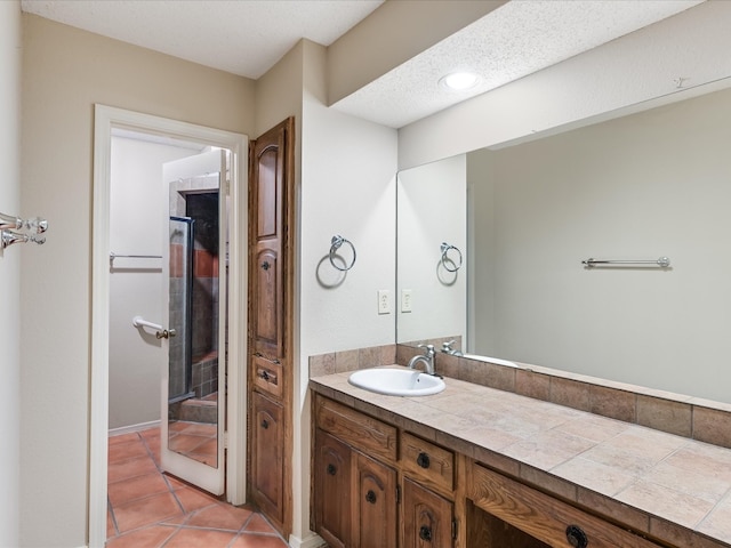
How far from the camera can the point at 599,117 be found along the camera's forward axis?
1557mm

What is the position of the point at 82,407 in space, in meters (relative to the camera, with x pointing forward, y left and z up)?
(1.90, 1.30, -0.61)

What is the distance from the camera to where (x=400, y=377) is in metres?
2.09

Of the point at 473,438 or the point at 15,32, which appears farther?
the point at 15,32

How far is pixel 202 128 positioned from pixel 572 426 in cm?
220

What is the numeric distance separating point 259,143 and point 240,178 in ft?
0.75

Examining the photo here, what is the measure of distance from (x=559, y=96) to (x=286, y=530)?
232 centimetres

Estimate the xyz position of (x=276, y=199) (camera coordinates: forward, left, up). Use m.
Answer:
(2.13, 0.45, 0.38)

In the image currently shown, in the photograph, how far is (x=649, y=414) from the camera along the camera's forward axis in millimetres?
1382

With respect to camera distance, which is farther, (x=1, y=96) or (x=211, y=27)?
(x=211, y=27)

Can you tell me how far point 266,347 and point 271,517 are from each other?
2.94 feet

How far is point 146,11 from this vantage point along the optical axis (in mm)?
1775

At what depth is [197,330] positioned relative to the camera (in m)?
2.62

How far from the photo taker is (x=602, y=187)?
158cm

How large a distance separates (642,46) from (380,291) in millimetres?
1506

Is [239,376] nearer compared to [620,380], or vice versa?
[620,380]

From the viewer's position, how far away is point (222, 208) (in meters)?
2.45

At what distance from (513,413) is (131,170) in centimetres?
341

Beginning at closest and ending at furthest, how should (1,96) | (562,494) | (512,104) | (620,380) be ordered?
(562,494), (1,96), (620,380), (512,104)

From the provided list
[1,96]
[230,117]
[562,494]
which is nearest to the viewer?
[562,494]

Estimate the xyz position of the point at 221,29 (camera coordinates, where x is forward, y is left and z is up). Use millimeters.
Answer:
(1887, 658, 1116)

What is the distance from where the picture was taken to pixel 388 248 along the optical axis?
2.32 m

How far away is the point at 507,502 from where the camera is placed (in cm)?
119
